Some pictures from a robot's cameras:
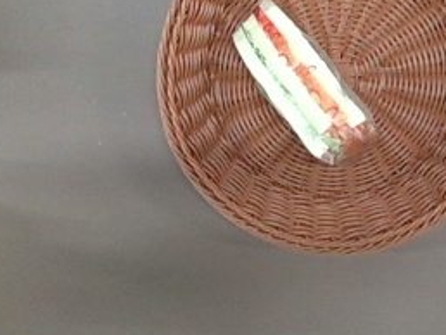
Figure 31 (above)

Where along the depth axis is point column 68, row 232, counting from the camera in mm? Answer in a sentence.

From the viewpoint of this photo, point column 68, row 232 is 652 millimetres away.

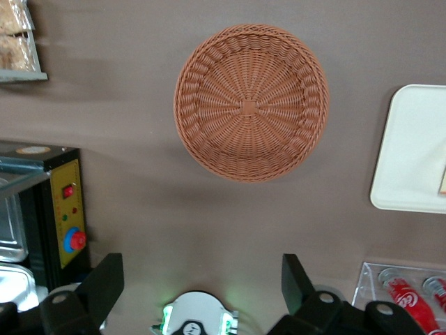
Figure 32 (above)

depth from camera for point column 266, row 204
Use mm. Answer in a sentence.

The estimated depth of point column 266, row 204 from the camera is 629 millimetres.

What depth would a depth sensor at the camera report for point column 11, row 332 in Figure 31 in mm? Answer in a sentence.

From the lens, point column 11, row 332 in Figure 31 is about 683 millimetres away.

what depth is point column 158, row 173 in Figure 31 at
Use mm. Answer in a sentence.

Measured from the camera, point column 158, row 173 in Figure 31 is 628 millimetres away.

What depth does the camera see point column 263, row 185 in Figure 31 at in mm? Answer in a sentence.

The z-distance from the camera to point column 263, row 185 in Figure 31 is 599 millimetres.

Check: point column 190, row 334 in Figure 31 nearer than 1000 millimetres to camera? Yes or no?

Yes.

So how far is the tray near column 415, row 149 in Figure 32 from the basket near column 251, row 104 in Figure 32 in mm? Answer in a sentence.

A string stretched from the tray near column 415, row 149 in Figure 32 to the basket near column 251, row 104 in Figure 32 would measure 357 millimetres.

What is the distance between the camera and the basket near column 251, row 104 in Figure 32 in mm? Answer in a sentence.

The basket near column 251, row 104 in Figure 32 sits 550 millimetres from the camera.

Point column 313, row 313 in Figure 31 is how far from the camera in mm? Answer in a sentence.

From the lens, point column 313, row 313 in Figure 31 is about 643 millimetres away.

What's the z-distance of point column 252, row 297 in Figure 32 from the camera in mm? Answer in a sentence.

Measured from the camera, point column 252, row 297 in Figure 32 is 713 millimetres away.

